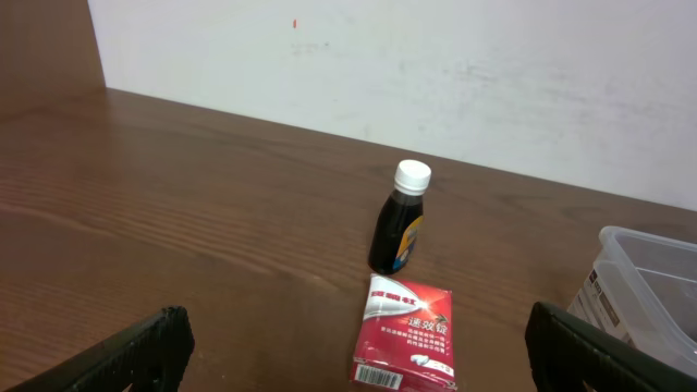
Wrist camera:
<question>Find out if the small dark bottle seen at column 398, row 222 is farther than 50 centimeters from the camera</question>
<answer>no</answer>
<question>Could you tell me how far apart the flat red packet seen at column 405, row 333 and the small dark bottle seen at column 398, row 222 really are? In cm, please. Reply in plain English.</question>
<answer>In the real scene, the flat red packet seen at column 405, row 333 and the small dark bottle seen at column 398, row 222 are separated by 10.2 centimeters, point to point.</answer>
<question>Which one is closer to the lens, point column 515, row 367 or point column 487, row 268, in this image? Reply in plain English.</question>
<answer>Of point column 515, row 367 and point column 487, row 268, nearest the camera position is point column 515, row 367.</answer>
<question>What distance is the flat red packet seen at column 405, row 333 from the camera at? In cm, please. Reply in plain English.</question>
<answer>The range from the camera to the flat red packet seen at column 405, row 333 is 25.2 centimeters.</answer>
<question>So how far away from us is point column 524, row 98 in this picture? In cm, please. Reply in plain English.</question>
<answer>The range from the camera to point column 524, row 98 is 52.8 centimeters.</answer>
